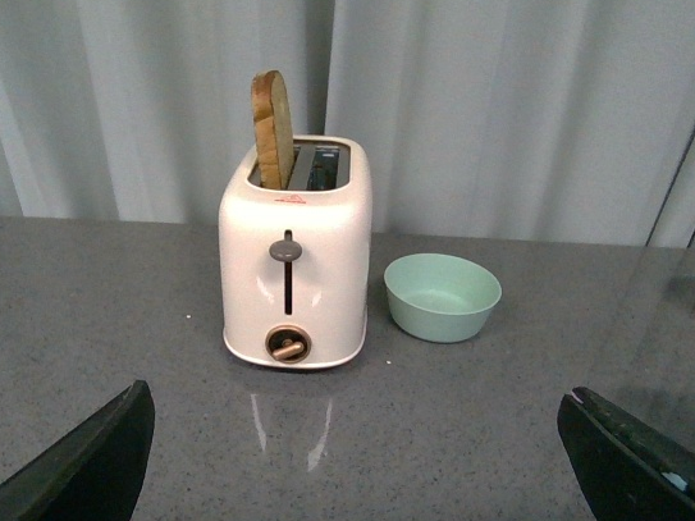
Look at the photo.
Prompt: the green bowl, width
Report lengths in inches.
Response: 4.4 inches

